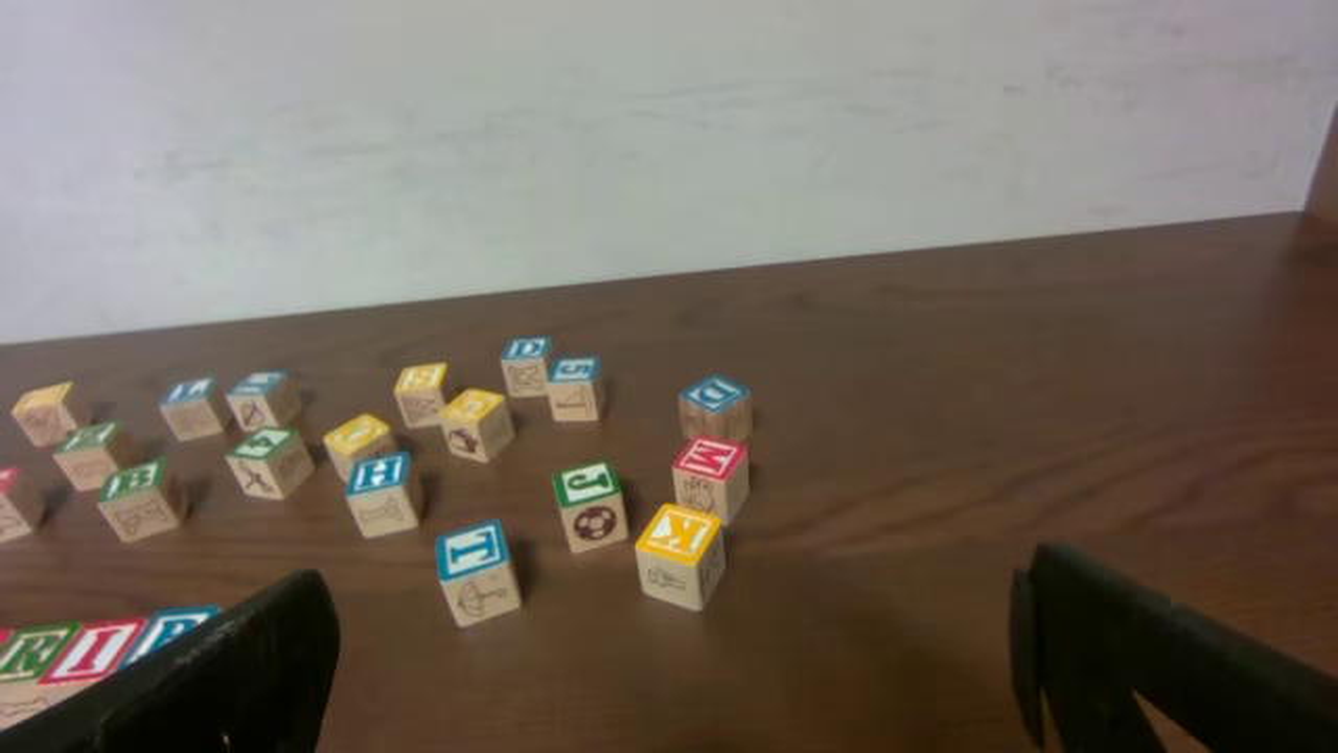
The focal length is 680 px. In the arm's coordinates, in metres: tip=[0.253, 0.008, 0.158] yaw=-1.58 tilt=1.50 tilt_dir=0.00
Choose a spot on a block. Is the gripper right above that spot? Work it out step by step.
Block: pixel (680, 544)
Spot straight below the gripper: below the image
Offset right in the image ~ -0.007 m
Offset up in the image ~ 0.155 m
Image right, in the arm's axes = (cos(yaw), sin(yaw)) = (cos(-1.58), sin(-1.58)) = (-0.009, -1.000)
Image up, in the arm's axes = (-sin(yaw), cos(yaw)) = (1.000, -0.009)
Move = offset right * image right + offset up * image up = -0.007 * (-0.009, -1.000) + 0.155 * (1.000, -0.009) = (0.155, 0.006) m
Goal = tip + move = (0.253, 0.008) + (0.155, 0.006) = (0.408, 0.014) m
Length of the move = sqrt(0.155**2 + 0.006**2) = 0.155 m
Lined up (within 0.02 m)? 0.155 >= 0.02, so no
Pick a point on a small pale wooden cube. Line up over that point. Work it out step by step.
Small pale wooden cube: pixel (475, 417)
Spot straight below the gripper: below the image
Offset right in the image ~ -0.124 m
Offset up in the image ~ 0.267 m
Image right, in the arm's axes = (cos(yaw), sin(yaw)) = (cos(-1.58), sin(-1.58)) = (-0.009, -1.000)
Image up, in the arm's axes = (-sin(yaw), cos(yaw)) = (1.000, -0.009)
Move = offset right * image right + offset up * image up = -0.124 * (-0.009, -1.000) + 0.267 * (1.000, -0.009) = (0.268, 0.122) m
Goal = tip + move = (0.253, 0.008) + (0.268, 0.122) = (0.521, 0.130) m
Length of the move = sqrt(0.268**2 + 0.122**2) = 0.294 m
Lined up to begin with (within 0.02 m)? 0.294 >= 0.02, so no
